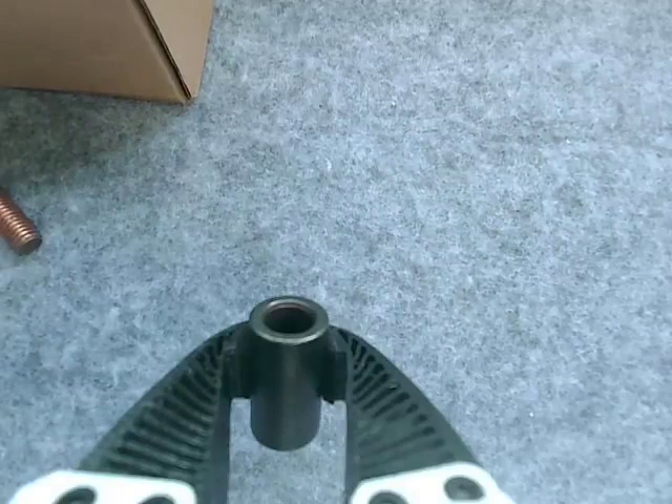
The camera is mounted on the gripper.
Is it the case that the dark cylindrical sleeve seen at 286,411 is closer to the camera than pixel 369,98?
yes
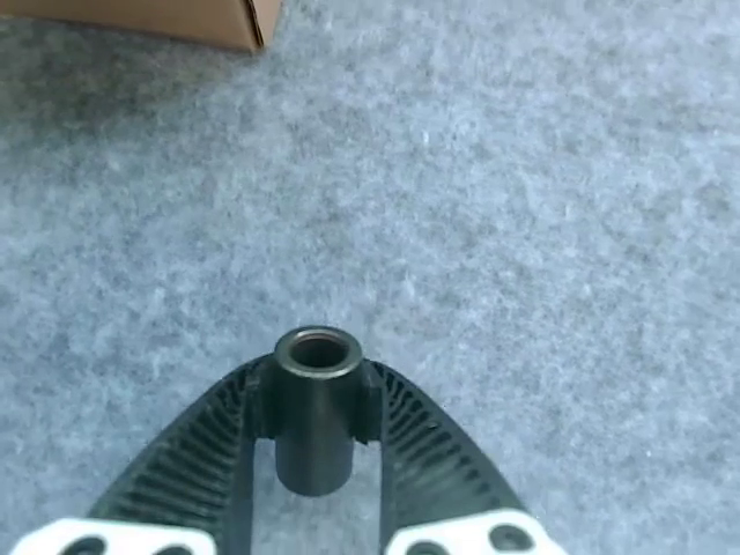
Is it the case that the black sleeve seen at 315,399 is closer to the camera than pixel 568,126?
yes
